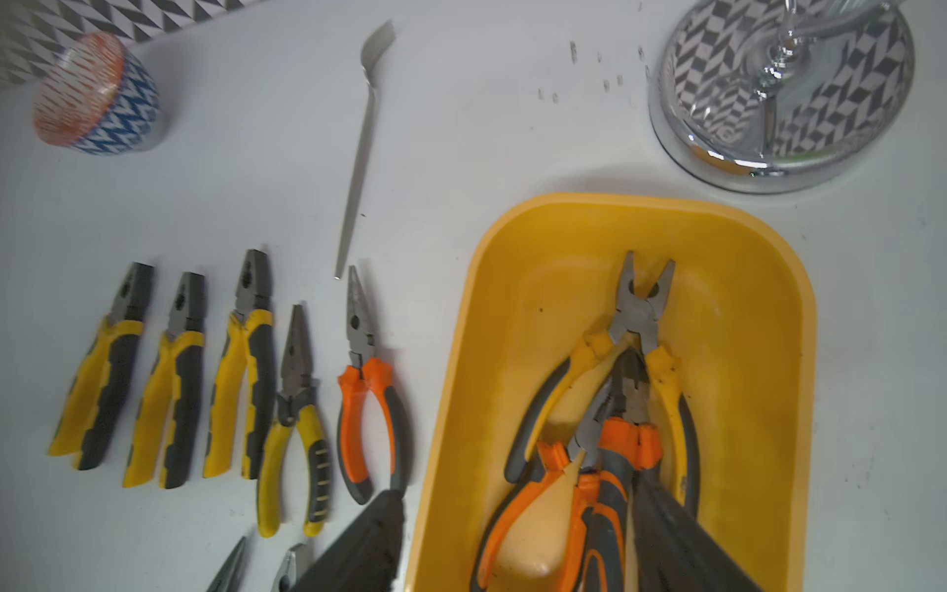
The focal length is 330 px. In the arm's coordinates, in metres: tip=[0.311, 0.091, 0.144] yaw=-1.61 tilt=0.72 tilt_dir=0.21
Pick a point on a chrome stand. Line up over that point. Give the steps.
Chrome stand: pixel (778, 153)
Going straight down, the gripper lands at: (541, 443)
Error right in the picture ≈ 0.152 m
Error up in the picture ≈ 0.165 m
Picture right, in the arm's axes = (cos(yaw), sin(yaw)) = (cos(-1.61), sin(-1.61)) = (-0.039, -0.999)
Picture up, in the arm's axes = (-sin(yaw), cos(yaw)) = (0.999, -0.039)
Move = error right × picture right + error up × picture up = 0.152 × (-0.039, -0.999) + 0.165 × (0.999, -0.039) = (0.159, -0.158) m
Goal = tip + move = (0.311, 0.091) + (0.159, -0.158) = (0.470, -0.067) m
Distance to move = √(0.159² + (-0.158)²) = 0.224 m
Lined up already (within 0.02 m)? 0.224 ≥ 0.02, so no
